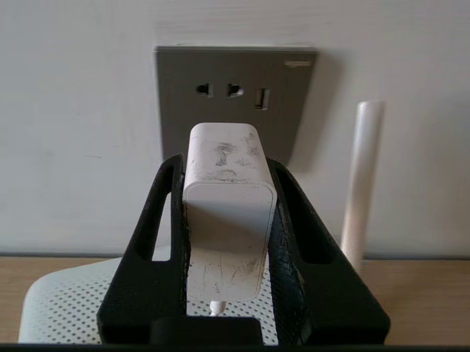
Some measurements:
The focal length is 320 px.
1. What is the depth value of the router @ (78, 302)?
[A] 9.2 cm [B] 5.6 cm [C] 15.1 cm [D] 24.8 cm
D
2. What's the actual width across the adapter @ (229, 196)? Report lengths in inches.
1.1 in
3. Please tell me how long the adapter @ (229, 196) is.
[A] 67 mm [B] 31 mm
A
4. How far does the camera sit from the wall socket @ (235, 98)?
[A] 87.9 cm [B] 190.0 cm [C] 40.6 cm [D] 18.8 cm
D
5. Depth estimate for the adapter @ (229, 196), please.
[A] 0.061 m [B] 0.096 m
B
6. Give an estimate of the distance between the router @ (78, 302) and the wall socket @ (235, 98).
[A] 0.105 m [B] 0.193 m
B
